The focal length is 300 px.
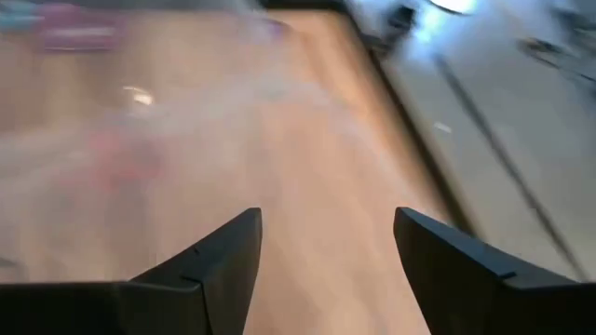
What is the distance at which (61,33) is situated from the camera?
361 millimetres

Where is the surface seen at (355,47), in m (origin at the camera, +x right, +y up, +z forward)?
(0.082, 0.191, 0.480)

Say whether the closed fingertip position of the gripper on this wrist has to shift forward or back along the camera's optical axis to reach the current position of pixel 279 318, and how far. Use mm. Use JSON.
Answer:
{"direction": "forward", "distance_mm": 164}

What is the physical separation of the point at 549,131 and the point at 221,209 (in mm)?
2276

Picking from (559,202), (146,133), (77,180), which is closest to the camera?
(77,180)

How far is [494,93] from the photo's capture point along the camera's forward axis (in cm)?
191.5

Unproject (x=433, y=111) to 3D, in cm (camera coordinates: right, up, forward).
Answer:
(73.8, 32.3, 171.5)

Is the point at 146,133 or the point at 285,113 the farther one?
the point at 285,113

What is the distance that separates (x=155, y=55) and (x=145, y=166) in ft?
0.52

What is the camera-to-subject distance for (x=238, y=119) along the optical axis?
0.36 meters

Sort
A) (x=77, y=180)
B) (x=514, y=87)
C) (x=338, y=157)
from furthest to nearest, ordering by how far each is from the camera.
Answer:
(x=514, y=87), (x=338, y=157), (x=77, y=180)

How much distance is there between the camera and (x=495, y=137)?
1742mm

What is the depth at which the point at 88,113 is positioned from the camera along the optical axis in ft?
1.06

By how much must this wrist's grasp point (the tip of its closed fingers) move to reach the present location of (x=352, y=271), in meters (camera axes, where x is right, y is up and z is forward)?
(0.039, -0.088, 0.201)

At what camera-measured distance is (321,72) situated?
0.44 metres

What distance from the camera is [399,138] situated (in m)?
0.41

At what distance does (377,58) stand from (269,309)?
0.38 m

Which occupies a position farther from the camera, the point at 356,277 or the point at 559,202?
the point at 559,202

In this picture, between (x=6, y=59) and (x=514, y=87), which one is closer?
(x=6, y=59)

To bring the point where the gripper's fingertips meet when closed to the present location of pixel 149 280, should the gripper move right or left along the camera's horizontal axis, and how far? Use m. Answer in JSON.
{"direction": "left", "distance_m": 0.041}

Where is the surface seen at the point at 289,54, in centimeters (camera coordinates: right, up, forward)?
(-2.2, 16.5, 43.7)

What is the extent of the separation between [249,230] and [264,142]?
0.28 m

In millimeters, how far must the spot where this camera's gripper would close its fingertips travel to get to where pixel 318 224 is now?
220

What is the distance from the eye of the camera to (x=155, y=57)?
378 mm

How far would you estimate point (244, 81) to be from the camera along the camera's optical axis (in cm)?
39.4

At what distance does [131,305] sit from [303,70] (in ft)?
1.38

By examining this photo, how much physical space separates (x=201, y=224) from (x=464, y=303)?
0.27 m
